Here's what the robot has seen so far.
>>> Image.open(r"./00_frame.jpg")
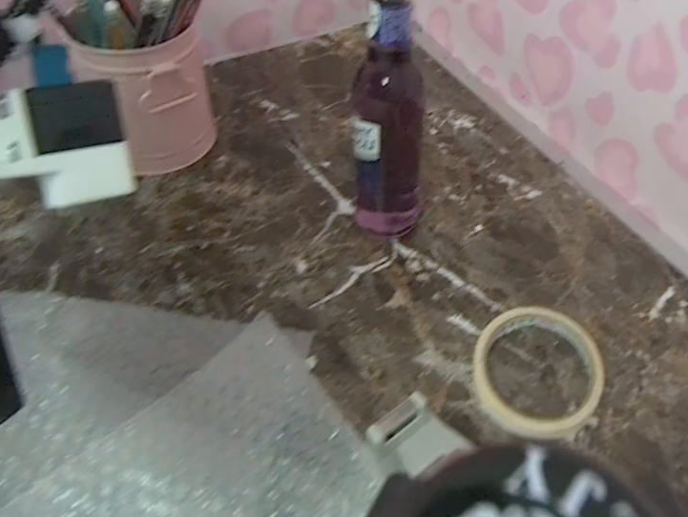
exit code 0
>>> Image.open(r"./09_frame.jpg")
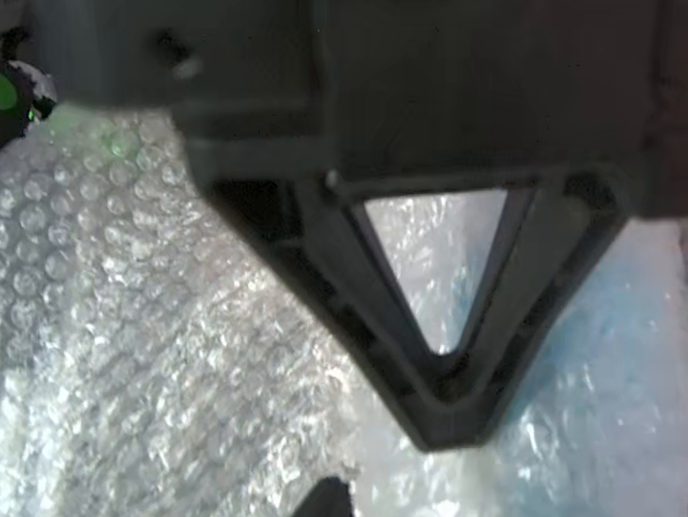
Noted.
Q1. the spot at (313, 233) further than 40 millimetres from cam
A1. yes

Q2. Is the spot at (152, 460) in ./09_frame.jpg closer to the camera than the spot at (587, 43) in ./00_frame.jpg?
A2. yes

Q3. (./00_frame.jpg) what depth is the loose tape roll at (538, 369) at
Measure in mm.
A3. 454

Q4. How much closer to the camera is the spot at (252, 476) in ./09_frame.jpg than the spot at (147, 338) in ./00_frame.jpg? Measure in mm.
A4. 267

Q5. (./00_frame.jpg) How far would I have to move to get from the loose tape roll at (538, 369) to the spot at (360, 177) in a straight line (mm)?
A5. 191

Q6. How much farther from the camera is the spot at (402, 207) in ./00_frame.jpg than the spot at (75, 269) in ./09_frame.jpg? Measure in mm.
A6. 231

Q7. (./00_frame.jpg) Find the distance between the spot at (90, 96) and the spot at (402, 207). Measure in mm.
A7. 278

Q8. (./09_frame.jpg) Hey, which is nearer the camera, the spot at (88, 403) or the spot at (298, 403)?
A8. spot at (298, 403)

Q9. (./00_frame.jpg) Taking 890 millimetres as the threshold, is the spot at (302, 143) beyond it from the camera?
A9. no

